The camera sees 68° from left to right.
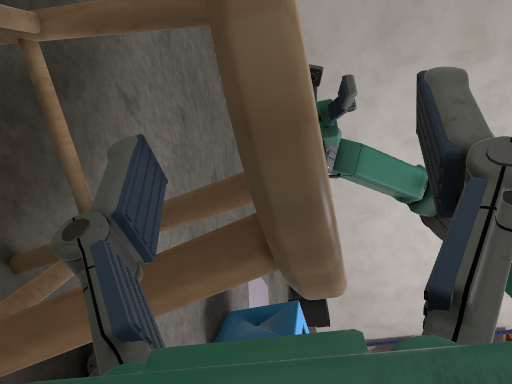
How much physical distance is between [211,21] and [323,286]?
5.16 inches

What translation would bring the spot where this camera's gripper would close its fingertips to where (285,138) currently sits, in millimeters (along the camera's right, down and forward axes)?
(3, -3, 9)

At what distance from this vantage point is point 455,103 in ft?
0.317

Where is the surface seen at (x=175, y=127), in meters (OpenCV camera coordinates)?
(-0.258, -0.207, 1.211)

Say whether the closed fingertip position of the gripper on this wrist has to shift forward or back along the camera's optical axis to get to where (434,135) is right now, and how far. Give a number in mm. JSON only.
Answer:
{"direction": "back", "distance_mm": 32}

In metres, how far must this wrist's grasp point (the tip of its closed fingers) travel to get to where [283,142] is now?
0.010

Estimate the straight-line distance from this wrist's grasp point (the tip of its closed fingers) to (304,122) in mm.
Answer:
15

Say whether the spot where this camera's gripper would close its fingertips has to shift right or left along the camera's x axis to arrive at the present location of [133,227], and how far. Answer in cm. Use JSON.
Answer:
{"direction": "left", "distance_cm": 4.2}

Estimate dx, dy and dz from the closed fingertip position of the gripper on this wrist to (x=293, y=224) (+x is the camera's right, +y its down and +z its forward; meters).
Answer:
(0.008, 0.029, 0.027)

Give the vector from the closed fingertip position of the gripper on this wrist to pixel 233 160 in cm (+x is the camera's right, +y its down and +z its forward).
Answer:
(-12.0, -14.1, 176.1)

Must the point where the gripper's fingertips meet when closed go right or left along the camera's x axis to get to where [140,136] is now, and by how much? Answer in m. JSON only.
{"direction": "left", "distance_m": 0.048}

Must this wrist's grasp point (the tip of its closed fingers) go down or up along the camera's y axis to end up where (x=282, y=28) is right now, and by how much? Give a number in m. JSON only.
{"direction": "up", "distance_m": 0.038}

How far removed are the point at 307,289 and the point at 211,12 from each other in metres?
0.134

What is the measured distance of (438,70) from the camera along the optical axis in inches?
4.32

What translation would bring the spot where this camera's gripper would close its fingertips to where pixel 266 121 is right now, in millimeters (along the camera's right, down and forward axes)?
(-4, -9, 8)

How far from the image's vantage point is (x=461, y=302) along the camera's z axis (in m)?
0.062

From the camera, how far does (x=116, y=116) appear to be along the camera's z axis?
870 mm

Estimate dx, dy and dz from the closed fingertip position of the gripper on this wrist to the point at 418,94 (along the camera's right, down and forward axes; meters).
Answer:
(0.042, -0.013, -0.012)

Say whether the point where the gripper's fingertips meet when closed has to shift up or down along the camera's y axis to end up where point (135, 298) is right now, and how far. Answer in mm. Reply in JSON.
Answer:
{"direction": "down", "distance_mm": 41}

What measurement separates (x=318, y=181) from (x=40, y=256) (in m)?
0.477
